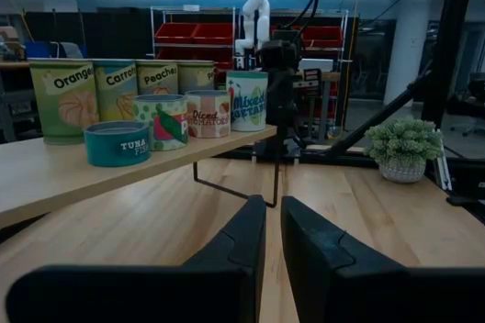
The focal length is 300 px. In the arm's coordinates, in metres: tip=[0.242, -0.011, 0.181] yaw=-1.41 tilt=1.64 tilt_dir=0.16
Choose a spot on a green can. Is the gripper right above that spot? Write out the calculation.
Green can: at (63, 83)
Where the gripper would land: below the image
Error right in the image ≈ -0.228 m
Error up in the image ≈ 0.249 m
Image right, in the arm's axes = (cos(yaw), sin(yaw)) = (cos(-1.41), sin(-1.41)) = (0.160, -0.987)
Image up, in the arm's axes = (-sin(yaw), cos(yaw)) = (0.987, 0.160)
Move = error right × image right + error up × image up = -0.228 × (0.160, -0.987) + 0.249 × (0.987, 0.160) = (0.209, 0.265) m
Target = tip + move = (0.242, -0.011) + (0.209, 0.265) = (0.451, 0.254) m
Length of the move = √(0.209² + 0.265²) = 0.337 m
Lined up (within 0.02 m)? 0.337 ≥ 0.02, so no
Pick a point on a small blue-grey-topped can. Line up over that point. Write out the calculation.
Small blue-grey-topped can: at (117, 139)
Where the gripper would land: below the image
Error right in the image ≈ -0.140 m
Error up in the image ≈ 0.182 m
Image right, in the arm's axes = (cos(yaw), sin(yaw)) = (cos(-1.41), sin(-1.41)) = (0.160, -0.987)
Image up, in the arm's axes = (-sin(yaw), cos(yaw)) = (0.987, 0.160)
Move = error right × image right + error up × image up = -0.140 × (0.160, -0.987) + 0.182 × (0.987, 0.160) = (0.157, 0.167) m
Target = tip + move = (0.242, -0.011) + (0.157, 0.167) = (0.399, 0.156) m
Length of the move = √(0.157² + 0.167²) = 0.229 m
Lined up already (within 0.02 m)? 0.229 ≥ 0.02, so no
